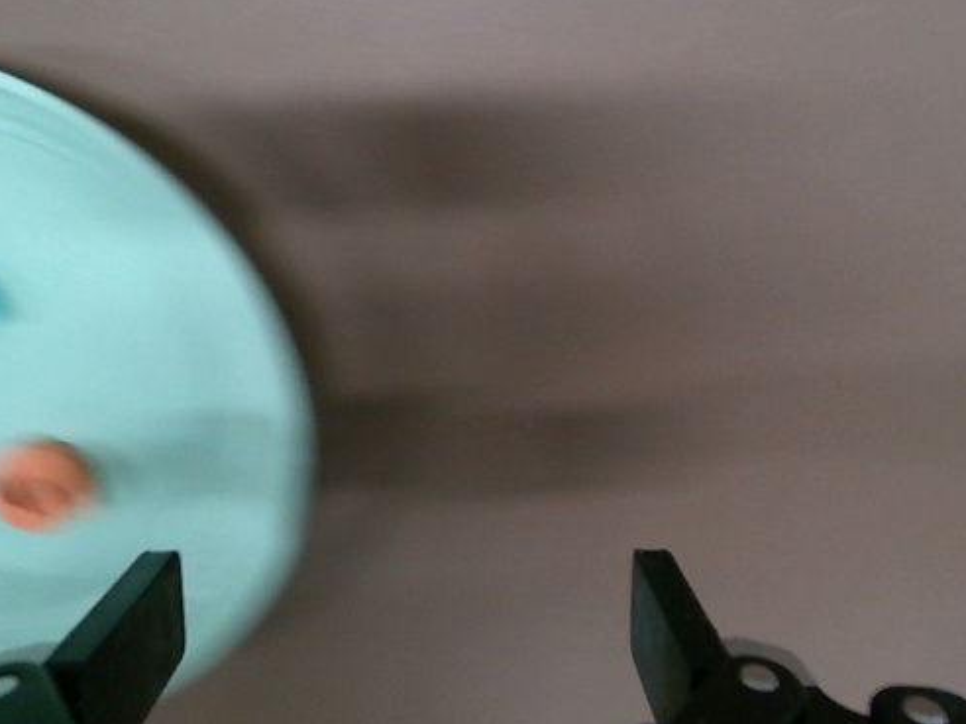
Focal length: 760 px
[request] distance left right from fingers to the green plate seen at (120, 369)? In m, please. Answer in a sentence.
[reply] I'd say 0.081 metres left.
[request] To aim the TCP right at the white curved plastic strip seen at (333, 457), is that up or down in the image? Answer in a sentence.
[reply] I can't spot any white curved plastic strip.
